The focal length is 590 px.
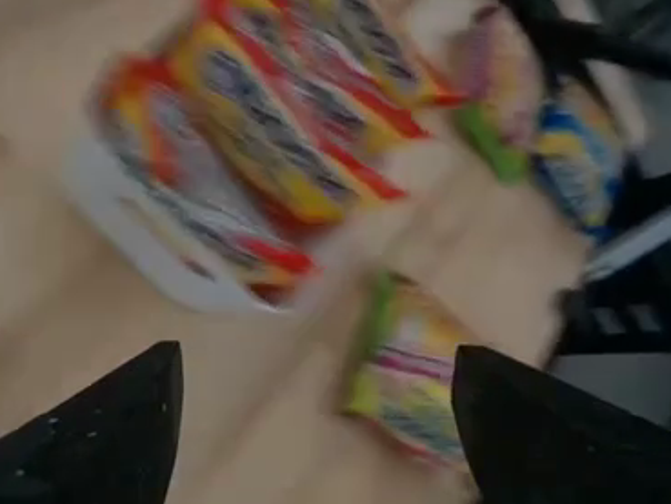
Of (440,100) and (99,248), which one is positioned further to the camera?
(440,100)

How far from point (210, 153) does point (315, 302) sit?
166mm

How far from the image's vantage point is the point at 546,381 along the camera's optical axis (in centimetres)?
9.0

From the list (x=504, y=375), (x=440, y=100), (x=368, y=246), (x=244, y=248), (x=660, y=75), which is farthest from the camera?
(x=660, y=75)

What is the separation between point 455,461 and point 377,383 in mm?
94

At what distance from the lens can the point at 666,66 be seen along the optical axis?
2.034 feet

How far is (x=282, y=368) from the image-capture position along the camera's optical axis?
380 millimetres

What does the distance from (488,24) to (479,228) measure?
0.191 metres

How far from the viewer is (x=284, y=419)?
374mm

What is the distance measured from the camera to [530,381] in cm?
8.9

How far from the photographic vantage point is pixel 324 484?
0.387 metres

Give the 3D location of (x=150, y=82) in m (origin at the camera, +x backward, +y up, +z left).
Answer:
(-0.230, 0.068, 0.074)

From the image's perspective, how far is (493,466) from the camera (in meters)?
0.091

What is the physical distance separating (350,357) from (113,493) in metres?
0.358

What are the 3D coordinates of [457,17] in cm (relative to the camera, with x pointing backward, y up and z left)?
(-59.3, 22.8, -11.6)

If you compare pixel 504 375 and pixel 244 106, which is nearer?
pixel 504 375

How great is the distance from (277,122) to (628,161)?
1.870ft

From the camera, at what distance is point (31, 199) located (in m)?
0.291

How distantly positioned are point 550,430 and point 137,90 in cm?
20.6

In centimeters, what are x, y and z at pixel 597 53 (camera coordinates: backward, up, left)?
(-63.7, 20.2, -26.5)

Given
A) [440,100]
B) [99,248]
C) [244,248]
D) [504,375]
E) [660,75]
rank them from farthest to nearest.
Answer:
[660,75], [440,100], [99,248], [244,248], [504,375]

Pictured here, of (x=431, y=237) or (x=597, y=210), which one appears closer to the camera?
(x=431, y=237)

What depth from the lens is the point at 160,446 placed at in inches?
3.44
